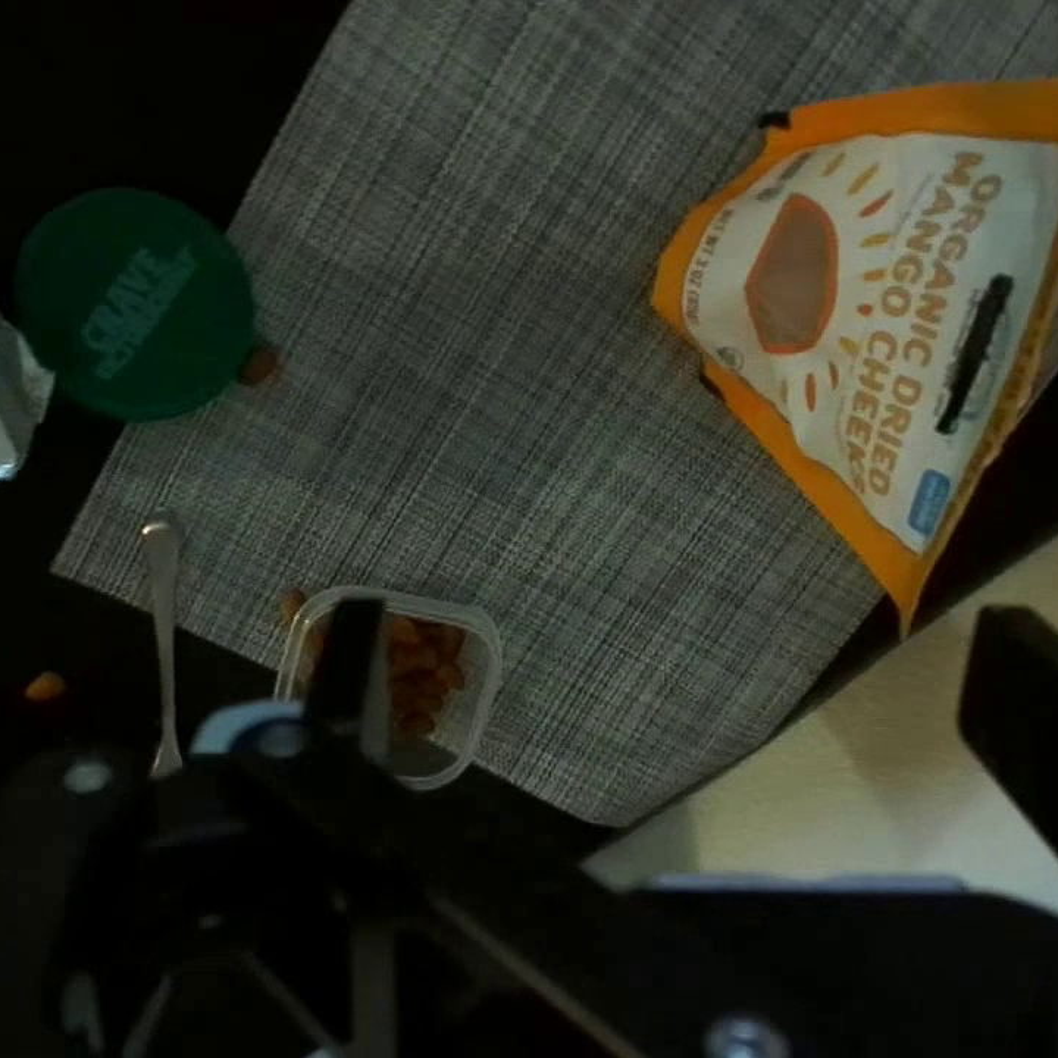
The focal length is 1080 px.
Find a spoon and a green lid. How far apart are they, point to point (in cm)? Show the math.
Spoon: at (160, 534), depth ≈ 44.7 cm
Green lid: at (134, 303), depth ≈ 41.1 cm
Difference across the image ≈ 8.8 cm
Depth difference = 44.7 - 41.1 = 3.6 cm
Total distance = √(difference across the image² + depth difference²) = √(8.8² + 3.6²) = 9.5 cm
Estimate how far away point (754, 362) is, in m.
0.396
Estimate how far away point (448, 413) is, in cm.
44.8
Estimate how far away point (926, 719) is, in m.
0.533
